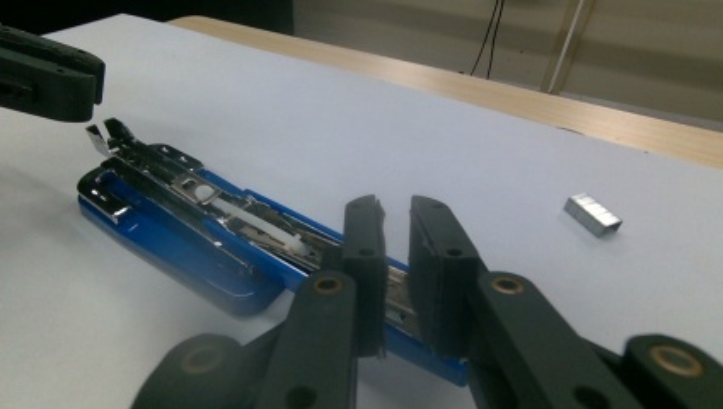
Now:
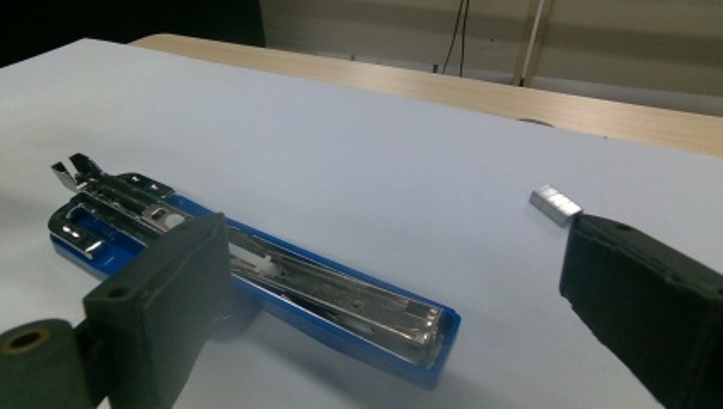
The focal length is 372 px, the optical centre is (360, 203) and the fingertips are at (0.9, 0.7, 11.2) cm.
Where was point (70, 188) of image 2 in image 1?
[102, 152]
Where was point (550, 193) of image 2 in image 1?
[587, 202]
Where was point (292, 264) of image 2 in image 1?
[321, 244]
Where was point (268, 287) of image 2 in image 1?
[297, 265]
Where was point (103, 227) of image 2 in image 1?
[130, 193]
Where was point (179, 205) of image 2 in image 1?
[207, 178]
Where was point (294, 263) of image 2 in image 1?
[323, 243]
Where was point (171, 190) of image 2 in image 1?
[200, 163]
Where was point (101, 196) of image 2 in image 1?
[132, 163]
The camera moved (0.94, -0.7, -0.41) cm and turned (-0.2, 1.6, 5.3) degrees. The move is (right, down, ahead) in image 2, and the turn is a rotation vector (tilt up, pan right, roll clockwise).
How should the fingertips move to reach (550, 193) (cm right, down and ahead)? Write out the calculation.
Same point in image 1: (587, 202)
Lens distortion: small
Corrected for the turn = (587, 202) rotated by (0.2, -1.6, -5.3) degrees = (572, 181)
Disparity in x = 572 - 550 = 22 px
Pixels from centre = 572 - 360 = 212 px
Depth = (focal length · move right - pixels from centre · move ahead) / disparity = (372 · 0.94 - 212 · (-0.41)) / 22 = (349.68 - (-86.92)) / 22 = 436.6 / 22 = 19.8 cm
Right of the camera = (x - centre x) · depth / focal length = (550 - 360) · 19.8 / 372 = 10.1 cm
Down from the camera = (y - centre y) · depth / focal length = (193 - 203) · 19.8 / 372 = -0.5 cm
From the fingertips = (right, down, depth) - fingertips = (10.1, -0.5, 19.8) - (0.9, 0.7, 11.2) = (9.2, -1.2, 8.6) cm
Is that point where the fingertips would close? no
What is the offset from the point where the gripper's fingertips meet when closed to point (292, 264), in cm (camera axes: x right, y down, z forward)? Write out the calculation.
Same point in image 1: (321, 244)
Lens distortion: small
Corrected for the turn = (321, 244) rotated by (0.2, -1.6, -5.3) degrees = (314, 247)
Disparity in x = 314 - 292 = 22 px
Pixels from centre = 314 - 360 = -46 px
Depth = (focal length · move right - pixels from centre · move ahead) / disparity = (372 · 0.94 - (-46) · (-0.41)) / 22 = (349.68 - 18.86) / 22 = 330.82 / 22 = 15.0 cm
Right of the camera = (x - centre x) · depth / focal length = (292 - 360) · 15.0 / 372 = -2.7 cm
Down from the camera = (y - centre y) · depth / focal length = (264 - 203) · 15.0 / 372 = 2.5 cm
From the fingertips = (right, down, depth) - fingertips = (-2.7, 2.5, 15.0) - (0.9, 0.7, 11.2) = (-3.6, 1.8, 3.8) cm
Is that point where the fingertips would close? no
